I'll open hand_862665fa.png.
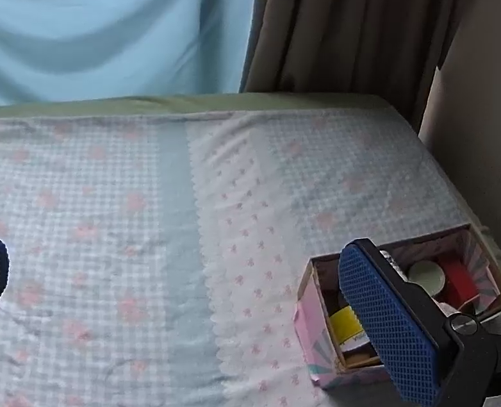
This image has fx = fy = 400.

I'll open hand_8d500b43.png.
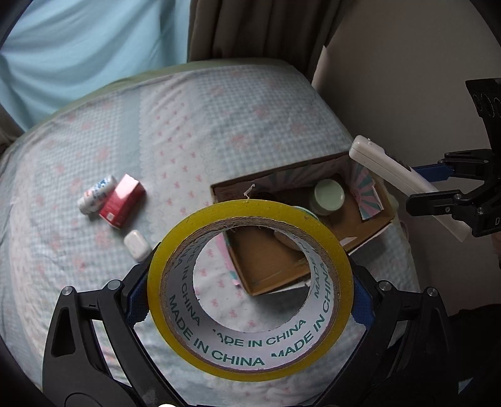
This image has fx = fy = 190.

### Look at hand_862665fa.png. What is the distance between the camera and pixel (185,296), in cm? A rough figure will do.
61

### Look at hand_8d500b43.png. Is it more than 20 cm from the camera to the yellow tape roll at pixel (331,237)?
No

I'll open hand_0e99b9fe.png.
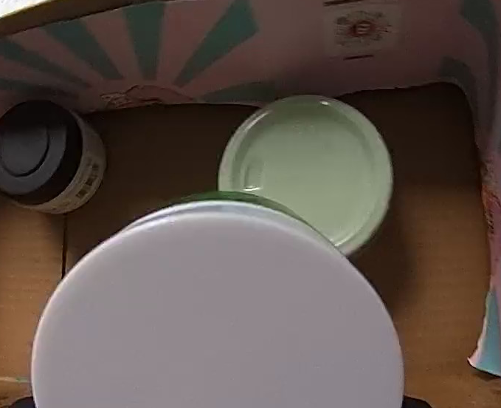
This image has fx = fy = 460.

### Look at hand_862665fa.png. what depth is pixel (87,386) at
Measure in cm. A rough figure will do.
48

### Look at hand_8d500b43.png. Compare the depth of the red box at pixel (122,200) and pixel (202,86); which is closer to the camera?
red box at pixel (122,200)

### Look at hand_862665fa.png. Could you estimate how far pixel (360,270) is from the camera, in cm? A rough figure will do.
11

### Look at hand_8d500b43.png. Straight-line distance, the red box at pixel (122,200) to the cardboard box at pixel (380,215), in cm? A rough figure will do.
52

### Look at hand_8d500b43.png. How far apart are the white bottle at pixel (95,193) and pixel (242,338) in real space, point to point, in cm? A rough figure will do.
39

